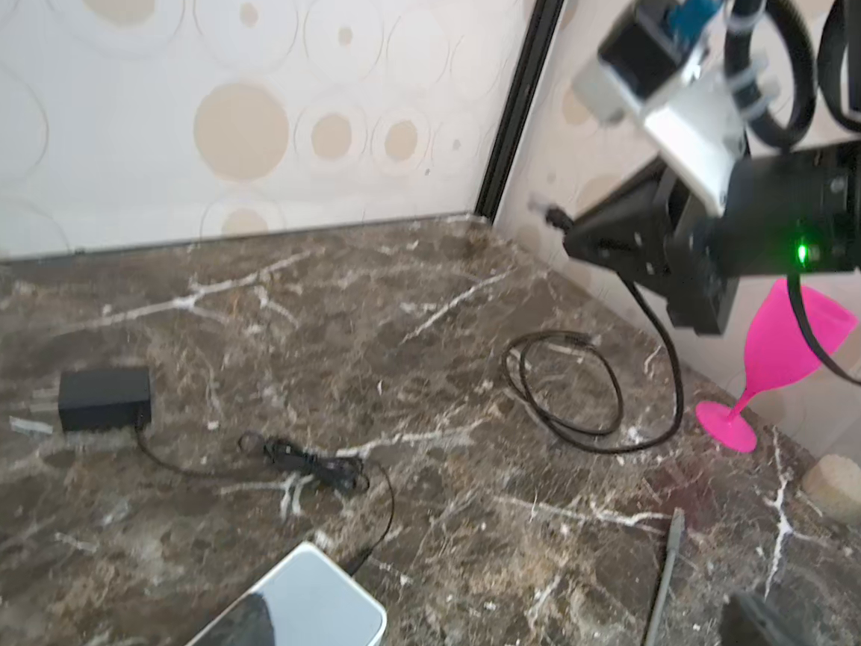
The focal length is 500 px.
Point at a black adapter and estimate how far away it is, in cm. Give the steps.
Pixel: (106, 397)
Opposite edges: (102, 368), (106, 429)
Span in pixels = sqrt((106 - 102)^2 + (429 - 368)^2) = 61 px
Real span ≈ 3.9 cm
Depth = focal length * real span / span in pixels = 500 * 3.9 / 61 = 32.0 cm
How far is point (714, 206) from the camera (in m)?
0.239
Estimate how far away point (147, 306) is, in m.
0.442
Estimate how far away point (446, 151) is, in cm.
79.5
